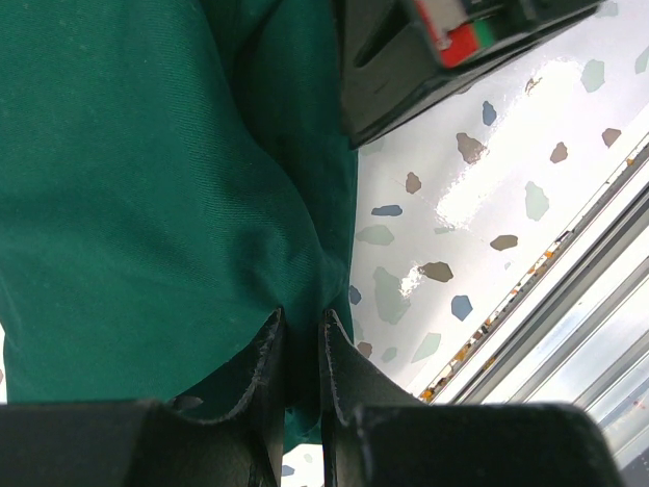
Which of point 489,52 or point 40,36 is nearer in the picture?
point 489,52

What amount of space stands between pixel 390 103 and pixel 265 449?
9.8 cm

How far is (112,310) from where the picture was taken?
0.576ft

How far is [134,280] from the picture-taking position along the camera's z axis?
165mm

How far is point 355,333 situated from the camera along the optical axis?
0.790 ft

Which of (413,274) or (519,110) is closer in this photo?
(519,110)

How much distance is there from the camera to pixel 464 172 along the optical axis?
209 millimetres

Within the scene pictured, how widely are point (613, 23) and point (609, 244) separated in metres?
0.106

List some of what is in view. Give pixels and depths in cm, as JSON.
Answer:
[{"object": "green cloth", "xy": [147, 182], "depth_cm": 15.3}]

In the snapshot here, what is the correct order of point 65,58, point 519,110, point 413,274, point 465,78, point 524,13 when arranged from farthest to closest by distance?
point 413,274, point 519,110, point 65,58, point 465,78, point 524,13

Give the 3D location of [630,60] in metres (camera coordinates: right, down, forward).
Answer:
(0.143, -0.085, 0.186)

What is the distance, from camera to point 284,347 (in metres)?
0.120

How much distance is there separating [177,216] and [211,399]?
8.9 centimetres

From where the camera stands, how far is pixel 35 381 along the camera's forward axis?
200 mm

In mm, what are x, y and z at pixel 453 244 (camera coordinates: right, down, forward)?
(70, 0, 219)

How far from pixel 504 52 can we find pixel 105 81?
0.463 ft

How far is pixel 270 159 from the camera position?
14.4 cm

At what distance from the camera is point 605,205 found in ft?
0.668
